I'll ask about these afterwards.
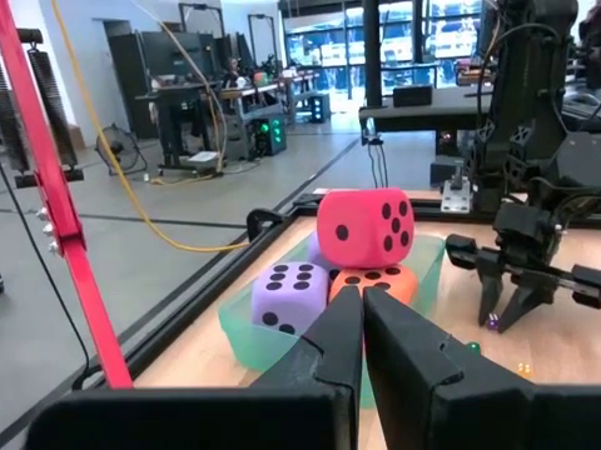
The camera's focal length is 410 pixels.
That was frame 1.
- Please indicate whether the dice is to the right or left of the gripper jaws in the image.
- right
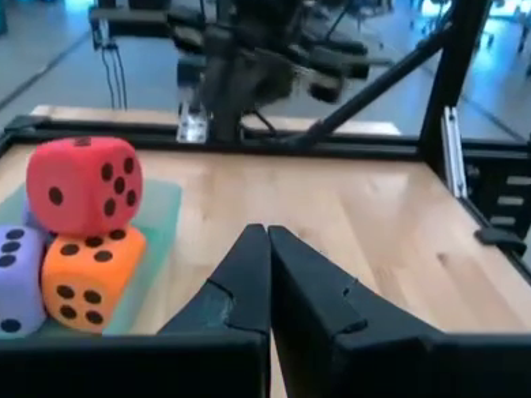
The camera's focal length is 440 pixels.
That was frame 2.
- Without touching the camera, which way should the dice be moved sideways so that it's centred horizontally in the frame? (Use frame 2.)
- right
